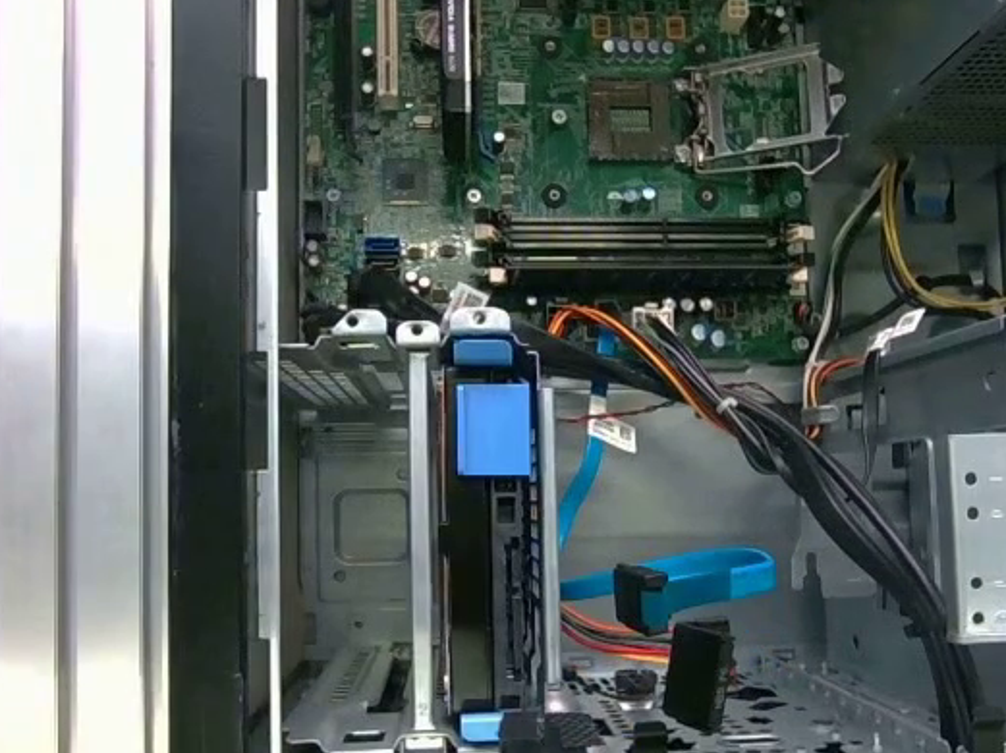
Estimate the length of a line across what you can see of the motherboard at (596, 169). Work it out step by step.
Real size ≈ 24.1 cm
Endpoints: (306, 167), (806, 171)
Apparent size = √((806 − 306)² + (171 − 167)²) = 500 px
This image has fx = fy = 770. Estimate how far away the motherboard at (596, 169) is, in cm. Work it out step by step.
Distance from the camera = focal length × real size / apparent size = 770 × 24.1 / 500 = 37.1 cm
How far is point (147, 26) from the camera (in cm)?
38.1
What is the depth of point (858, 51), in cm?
33.9
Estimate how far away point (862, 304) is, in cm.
38.2
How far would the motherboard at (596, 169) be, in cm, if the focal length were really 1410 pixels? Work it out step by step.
Distance from the camera = focal length × real size / apparent size = 1410 × 24.1 / 500 = 68.0 cm
